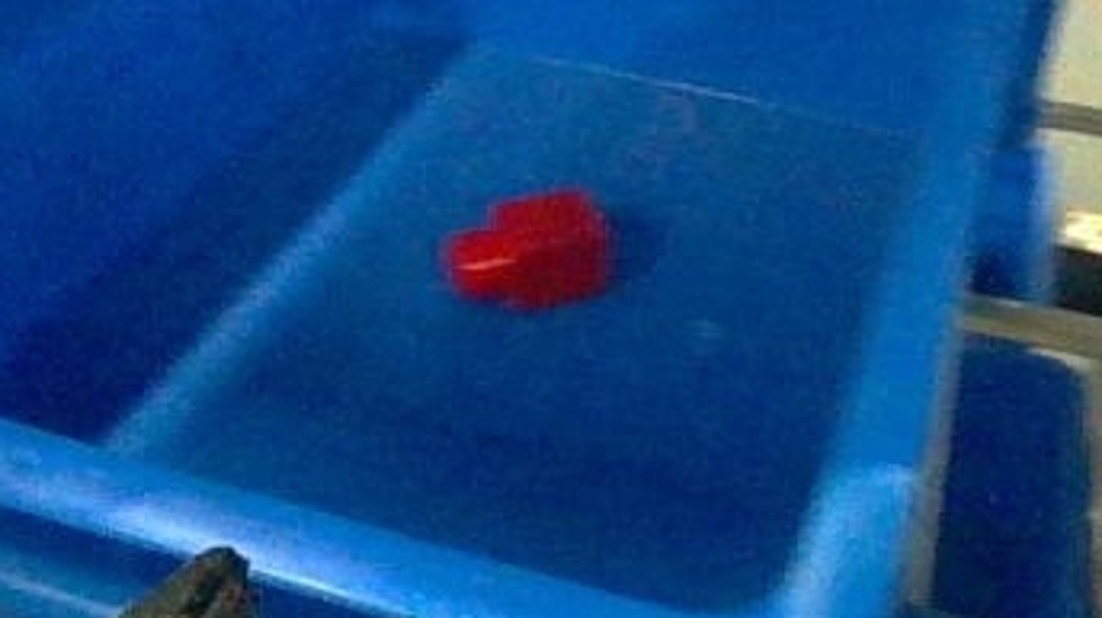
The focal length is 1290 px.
Does the red block fit in 4 inches of space side to side?
(1) No
(2) Yes
Answer:
2
Range to the red block?
(1) 19 inches
(2) 89 inches
(3) 41 inches
(4) 190 inches
Answer:
1
